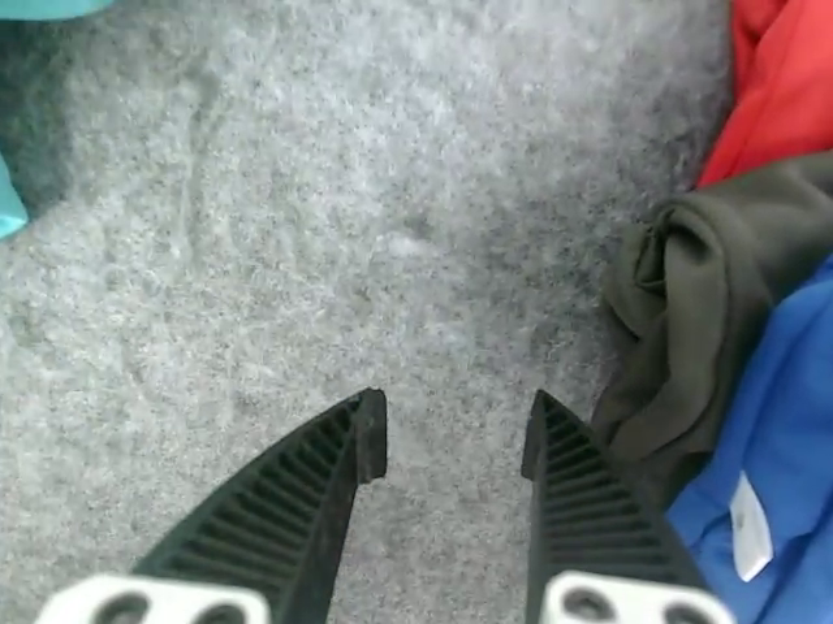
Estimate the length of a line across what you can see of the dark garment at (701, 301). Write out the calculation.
True span ≈ 3.2 cm
Edge pixels: (620, 254), (759, 336)
Span in the image = √((759 - 620)² + (336 - 254)²) = 161 px
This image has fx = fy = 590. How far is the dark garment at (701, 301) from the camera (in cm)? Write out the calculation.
Distance = focal length · true span / span in the image = 590 · 3.2 / 161 = 11.7 cm
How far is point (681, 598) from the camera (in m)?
0.075
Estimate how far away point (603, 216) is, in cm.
16.7
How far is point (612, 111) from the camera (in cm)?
15.9
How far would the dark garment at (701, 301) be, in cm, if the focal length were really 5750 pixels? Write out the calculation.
Distance = focal length · true span / span in the image = 5750 · 3.2 / 161 = 114.3 cm
